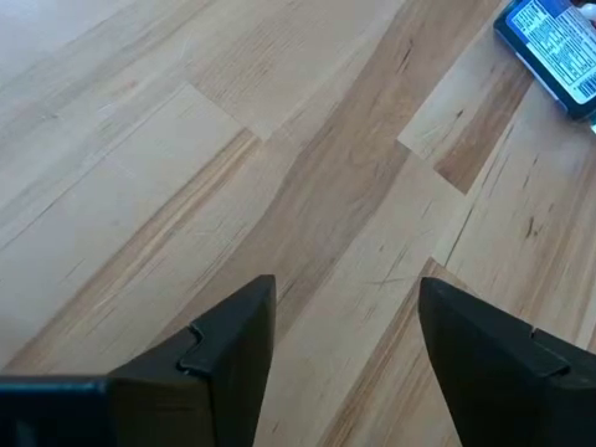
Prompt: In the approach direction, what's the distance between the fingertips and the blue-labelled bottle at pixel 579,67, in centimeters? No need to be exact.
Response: 13 centimeters

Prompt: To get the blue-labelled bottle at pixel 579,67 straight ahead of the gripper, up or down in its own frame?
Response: Up

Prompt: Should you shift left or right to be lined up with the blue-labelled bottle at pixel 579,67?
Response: Right

